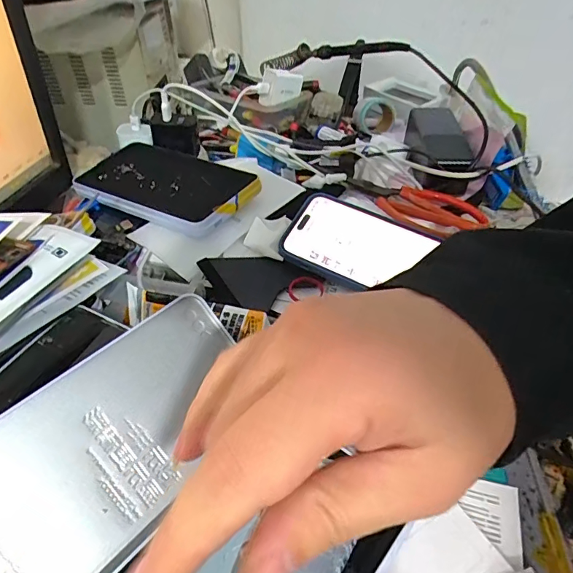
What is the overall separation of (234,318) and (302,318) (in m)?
0.206

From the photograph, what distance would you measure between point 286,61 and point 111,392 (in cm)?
63.0

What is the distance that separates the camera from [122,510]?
0.826 feet

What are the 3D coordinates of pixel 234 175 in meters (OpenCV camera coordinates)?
(-0.054, -0.115, 0.465)

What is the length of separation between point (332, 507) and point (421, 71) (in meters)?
0.720

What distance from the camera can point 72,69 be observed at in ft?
1.868

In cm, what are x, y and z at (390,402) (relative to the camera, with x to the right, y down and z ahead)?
(2.7, 3.0, 11.7)

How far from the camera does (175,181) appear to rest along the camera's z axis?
1.556 ft

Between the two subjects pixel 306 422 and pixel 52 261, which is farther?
pixel 52 261

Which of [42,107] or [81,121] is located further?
[81,121]

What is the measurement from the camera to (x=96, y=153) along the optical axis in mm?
542

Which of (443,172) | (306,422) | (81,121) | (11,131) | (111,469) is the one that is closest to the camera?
(306,422)

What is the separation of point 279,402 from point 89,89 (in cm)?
60.5

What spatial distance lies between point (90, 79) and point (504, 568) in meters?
0.651

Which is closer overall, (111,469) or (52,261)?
(111,469)

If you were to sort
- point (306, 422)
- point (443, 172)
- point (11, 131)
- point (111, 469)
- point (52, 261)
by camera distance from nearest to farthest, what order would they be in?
point (306, 422), point (111, 469), point (52, 261), point (11, 131), point (443, 172)

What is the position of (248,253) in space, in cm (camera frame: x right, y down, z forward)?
(-3.5, -3.0, 41.3)

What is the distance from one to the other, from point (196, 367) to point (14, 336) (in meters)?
0.128

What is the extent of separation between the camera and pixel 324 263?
40.0 centimetres

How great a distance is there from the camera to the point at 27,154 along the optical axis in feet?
1.393

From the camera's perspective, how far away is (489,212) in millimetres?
541

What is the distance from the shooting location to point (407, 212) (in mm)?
466

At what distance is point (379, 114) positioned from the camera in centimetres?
66.7
